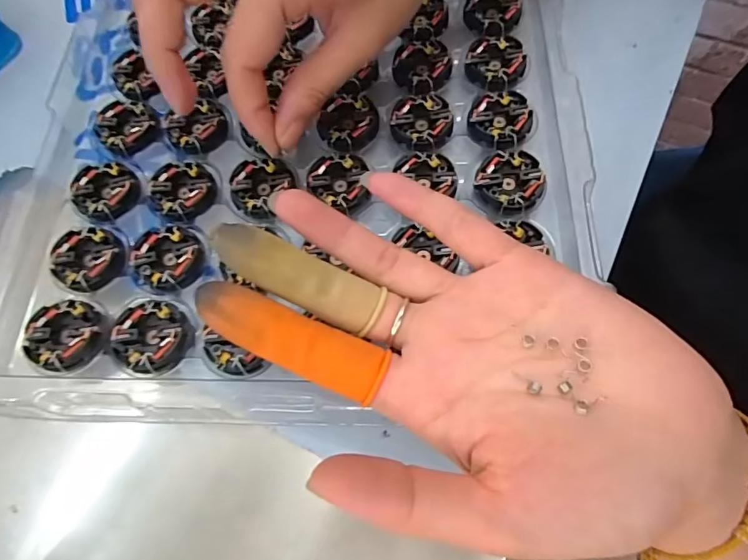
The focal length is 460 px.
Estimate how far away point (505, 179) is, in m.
0.218
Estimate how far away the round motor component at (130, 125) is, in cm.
25.0
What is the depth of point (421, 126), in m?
0.235
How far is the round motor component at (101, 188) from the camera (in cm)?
23.5
